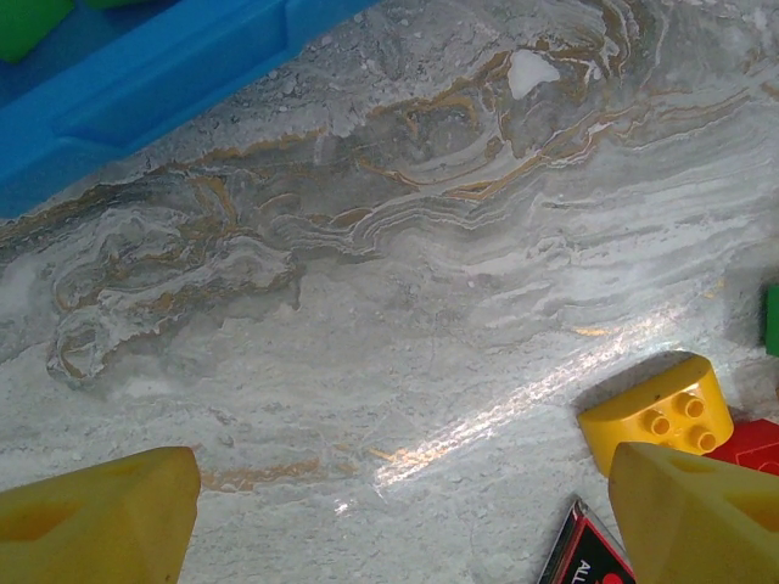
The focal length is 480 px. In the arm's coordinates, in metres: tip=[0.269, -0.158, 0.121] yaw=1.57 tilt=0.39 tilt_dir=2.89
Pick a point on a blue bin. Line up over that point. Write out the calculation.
Blue bin: at (119, 76)
Spot straight below the gripper: (376, 358)
Gap right in the picture: about -0.071 m
Gap up in the picture: about 0.091 m
Picture right, in the arm's axes = (cos(yaw), sin(yaw)) = (cos(1.57), sin(1.57)) = (0.001, 1.000)
Picture up, in the arm's axes = (-sin(yaw), cos(yaw)) = (-1.000, 0.001)
Move = gap right * picture right + gap up * picture up = -0.071 * (0.001, 1.000) + 0.091 * (-1.000, 0.001) = (-0.091, -0.071) m
Target = tip + move = (0.269, -0.158) + (-0.091, -0.071) = (0.178, -0.229) m
Distance to move = sqrt((-0.091)^2 + (-0.071)^2) = 0.115 m
Lined up already (within 0.02 m)? 0.115 >= 0.02, so no
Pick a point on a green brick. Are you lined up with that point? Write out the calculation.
Green brick: at (28, 21)
Spot straight below the gripper: (376, 358)
Gap right in the picture: about -0.118 m
Gap up in the picture: about 0.124 m
Picture right, in the arm's axes = (cos(yaw), sin(yaw)) = (cos(1.57), sin(1.57)) = (0.001, 1.000)
Picture up, in the arm's axes = (-sin(yaw), cos(yaw)) = (-1.000, 0.001)
Move = gap right * picture right + gap up * picture up = -0.118 * (0.001, 1.000) + 0.124 * (-1.000, 0.001) = (-0.124, -0.118) m
Target = tip + move = (0.269, -0.158) + (-0.124, -0.118) = (0.145, -0.276) m
Distance to move = sqrt((-0.124)^2 + (-0.118)^2) = 0.171 m
Lined up (within 0.02 m)? 0.171 >= 0.02, so no
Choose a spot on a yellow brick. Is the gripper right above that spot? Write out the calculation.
Yellow brick: at (677, 410)
Spot straight below the gripper: (376, 358)
Gap right in the picture: about 0.125 m
Gap up in the picture: about -0.022 m
Picture right, in the arm's axes = (cos(yaw), sin(yaw)) = (cos(1.57), sin(1.57)) = (0.001, 1.000)
Picture up, in the arm's axes = (-sin(yaw), cos(yaw)) = (-1.000, 0.001)
Move = gap right * picture right + gap up * picture up = 0.125 * (0.001, 1.000) + (-0.022) * (-1.000, 0.001) = (0.022, 0.125) m
Target = tip + move = (0.269, -0.158) + (0.022, 0.125) = (0.291, -0.033) m
Distance to move = sqrt(0.022^2 + 0.125^2) = 0.127 m
Lined up (within 0.02 m)? 0.127 >= 0.02, so no
